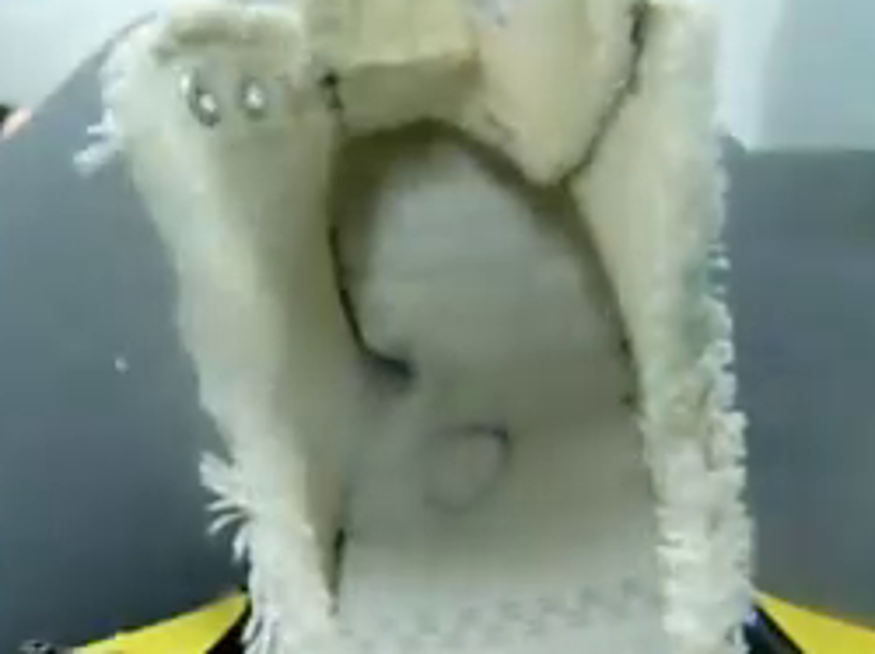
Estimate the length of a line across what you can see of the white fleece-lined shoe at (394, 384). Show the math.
Real size ~ 7.1 cm
Endpoints: (218, 427), (721, 306)
Apparent size = sqrt((721 - 218)**2 + (427 - 306)**2) = 517 px
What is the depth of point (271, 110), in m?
0.124
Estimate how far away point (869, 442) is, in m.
0.175
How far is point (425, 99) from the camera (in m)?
0.140
